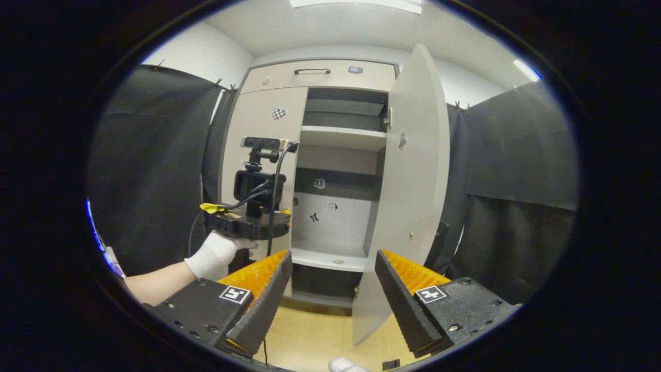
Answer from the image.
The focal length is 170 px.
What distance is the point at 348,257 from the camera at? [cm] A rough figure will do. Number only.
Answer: 57
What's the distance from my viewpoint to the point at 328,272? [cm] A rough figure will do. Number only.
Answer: 65
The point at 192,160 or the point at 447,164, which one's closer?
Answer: point at 447,164
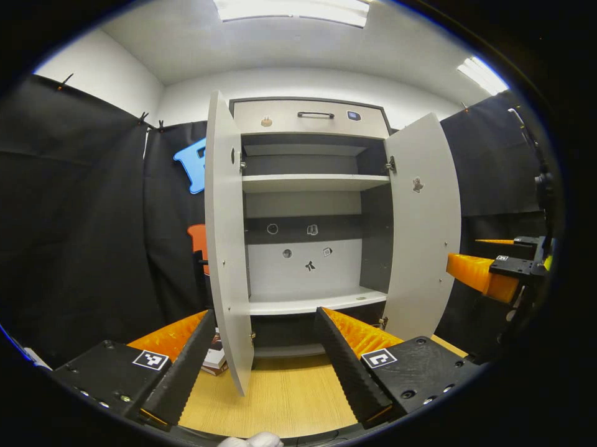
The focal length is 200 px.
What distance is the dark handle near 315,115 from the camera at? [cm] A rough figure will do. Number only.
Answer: 53
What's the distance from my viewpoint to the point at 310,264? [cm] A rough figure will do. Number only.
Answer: 81
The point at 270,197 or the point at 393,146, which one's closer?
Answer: point at 393,146
